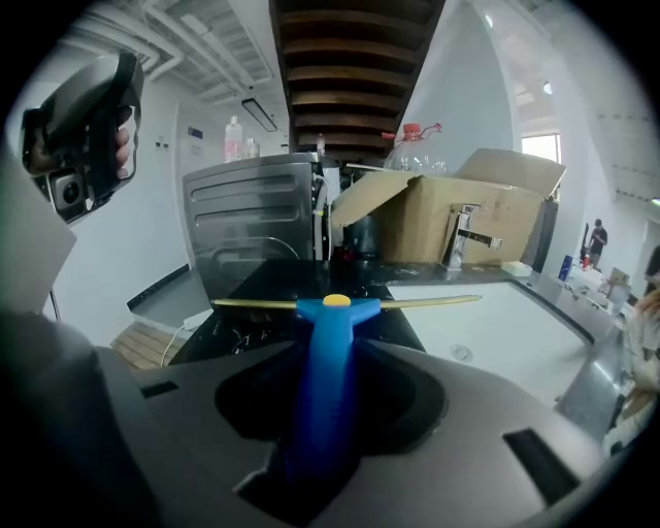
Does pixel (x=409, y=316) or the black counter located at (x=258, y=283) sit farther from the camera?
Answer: black counter located at (x=258, y=283)
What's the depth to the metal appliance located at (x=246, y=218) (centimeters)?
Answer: 47.5
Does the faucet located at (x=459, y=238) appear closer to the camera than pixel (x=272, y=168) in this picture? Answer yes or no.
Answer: Yes.
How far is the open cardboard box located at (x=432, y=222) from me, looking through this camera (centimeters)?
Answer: 36.5
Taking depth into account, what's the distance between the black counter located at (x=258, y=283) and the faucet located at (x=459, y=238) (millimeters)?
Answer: 472
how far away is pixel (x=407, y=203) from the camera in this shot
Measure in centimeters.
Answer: 40.6
